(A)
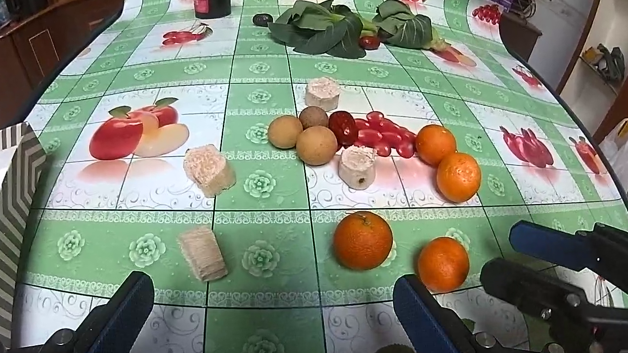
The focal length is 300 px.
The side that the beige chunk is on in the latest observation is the left.
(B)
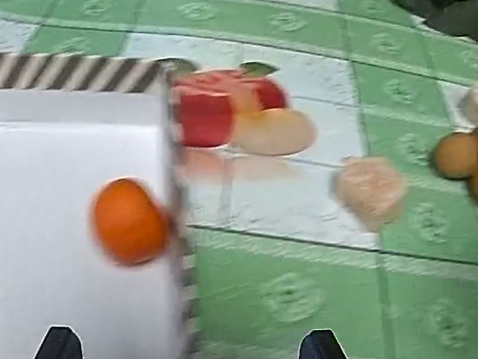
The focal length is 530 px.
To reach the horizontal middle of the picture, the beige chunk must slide left.
